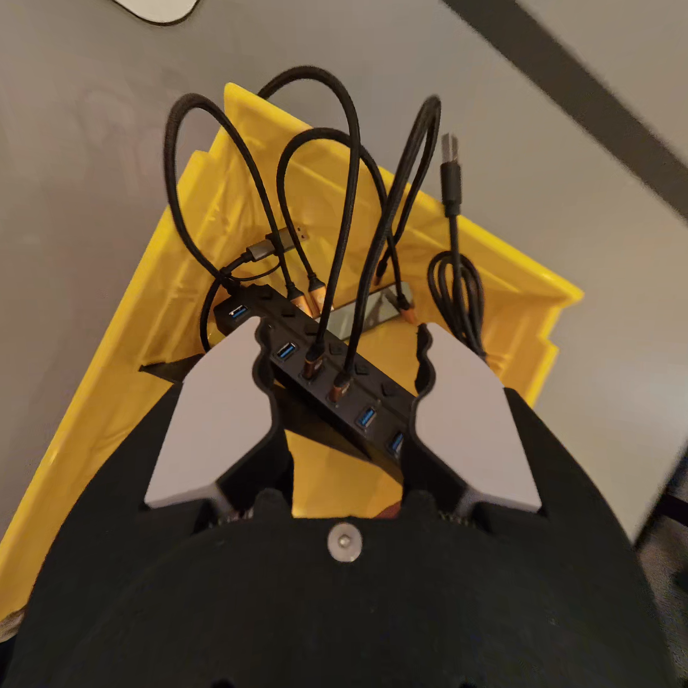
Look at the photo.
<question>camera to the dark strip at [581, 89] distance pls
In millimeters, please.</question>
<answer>268</answer>
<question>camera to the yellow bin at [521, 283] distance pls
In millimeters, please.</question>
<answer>175</answer>
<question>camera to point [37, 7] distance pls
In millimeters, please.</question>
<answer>201</answer>
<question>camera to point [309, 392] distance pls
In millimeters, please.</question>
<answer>176</answer>
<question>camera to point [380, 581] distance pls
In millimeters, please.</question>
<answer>45</answer>
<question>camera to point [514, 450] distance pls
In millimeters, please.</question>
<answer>70</answer>
